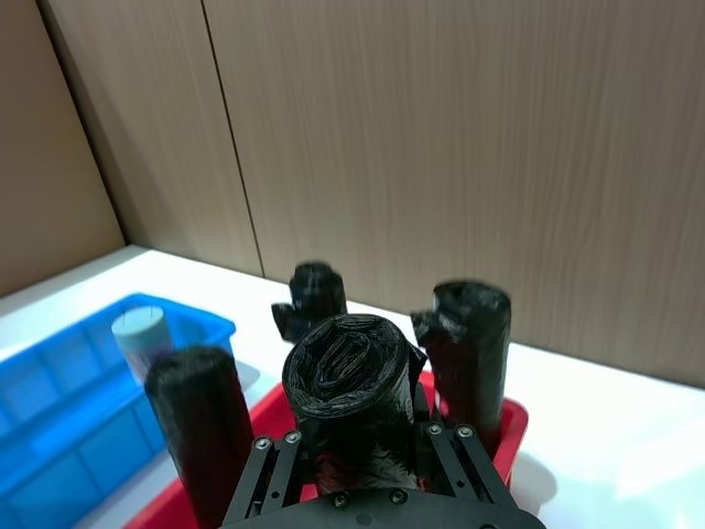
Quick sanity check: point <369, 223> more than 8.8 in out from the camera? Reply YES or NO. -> YES
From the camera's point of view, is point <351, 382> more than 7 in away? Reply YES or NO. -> NO
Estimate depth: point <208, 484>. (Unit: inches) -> 9.2 in
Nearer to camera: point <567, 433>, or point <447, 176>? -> point <567, 433>
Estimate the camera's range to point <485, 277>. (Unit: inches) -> 17.9 in
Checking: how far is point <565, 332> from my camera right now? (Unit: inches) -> 16.9 in
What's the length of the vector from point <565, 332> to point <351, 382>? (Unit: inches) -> 14.9 in
